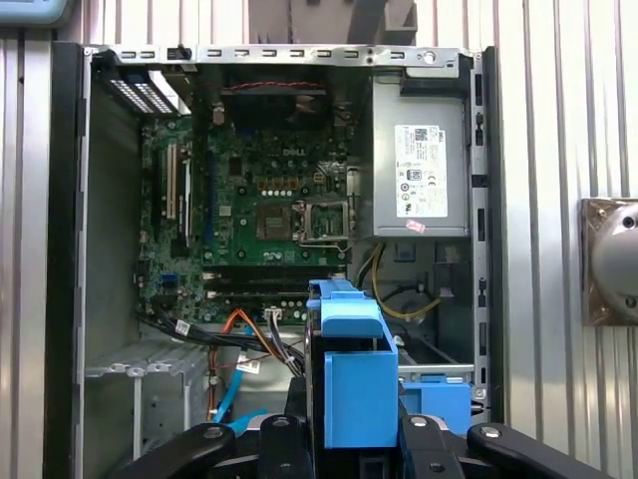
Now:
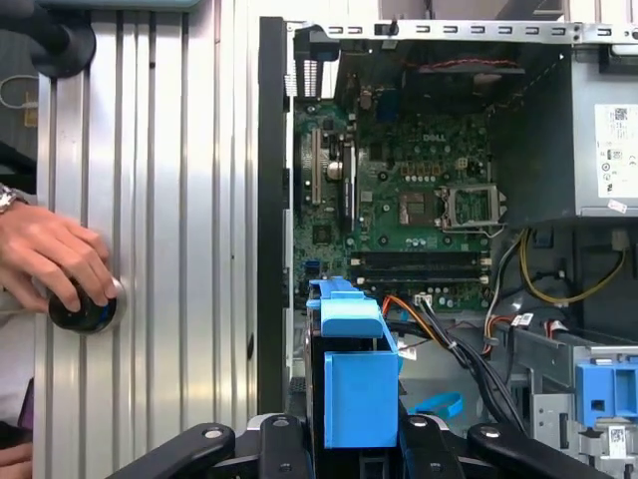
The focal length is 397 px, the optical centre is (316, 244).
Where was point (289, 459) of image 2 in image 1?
on the gripper
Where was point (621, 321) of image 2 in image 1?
[451, 337]
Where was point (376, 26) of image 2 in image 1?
[169, 50]
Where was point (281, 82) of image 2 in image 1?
[74, 105]
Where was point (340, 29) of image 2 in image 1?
[133, 54]
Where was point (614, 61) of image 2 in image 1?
[409, 83]
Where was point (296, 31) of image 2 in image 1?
[93, 55]
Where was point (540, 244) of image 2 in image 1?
[402, 258]
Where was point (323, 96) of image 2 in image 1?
[183, 112]
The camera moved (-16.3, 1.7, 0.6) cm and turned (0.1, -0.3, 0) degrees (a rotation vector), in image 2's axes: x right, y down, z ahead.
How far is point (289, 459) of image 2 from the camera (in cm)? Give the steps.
In image 1: it moves with the camera, so can't triangulate
Depth by eye ≈ 9.5 cm
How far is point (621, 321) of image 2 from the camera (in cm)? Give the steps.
In image 1: (451, 337)
Lens distortion: small
Corrected for the turn = (451, 337) rotated by (-0.1, 0.3, 0) degrees = (453, 338)
Shift in x = 453 - 621 = -168 px
Pixels from centre = 453 - 316 = 137 px
Depth = (focal length × move right - pixels from centre × move ahead) / shift = (397 × (-16.3) - 137 × 0.6) / (-168) = (-6471.1 - 82.2) / (-168) = -6553.3 / (-168) = 39.0 cm
